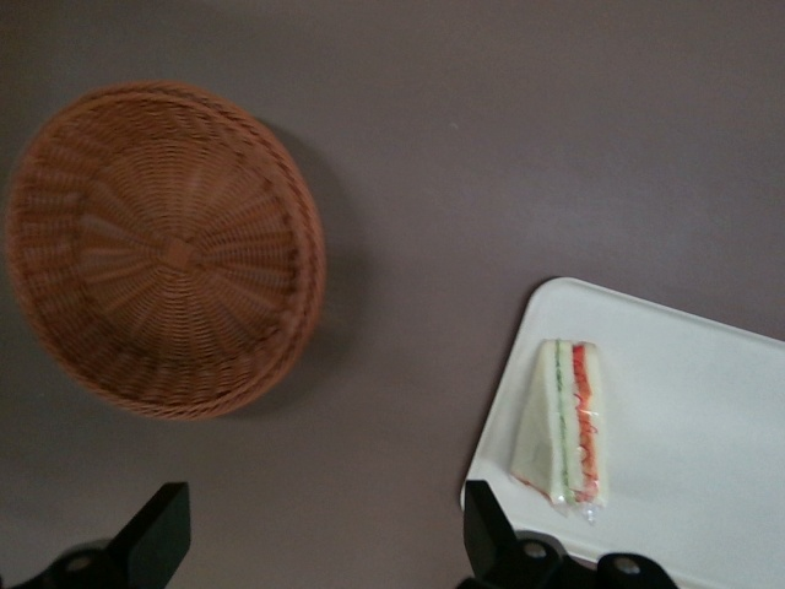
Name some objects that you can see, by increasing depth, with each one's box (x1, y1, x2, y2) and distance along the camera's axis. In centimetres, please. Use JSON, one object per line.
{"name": "wrapped sandwich", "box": [511, 340, 608, 520], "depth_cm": 38.9}
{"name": "brown wicker basket", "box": [6, 81, 325, 420], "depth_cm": 44.9}
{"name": "white tray", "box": [466, 279, 785, 589], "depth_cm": 45.2}

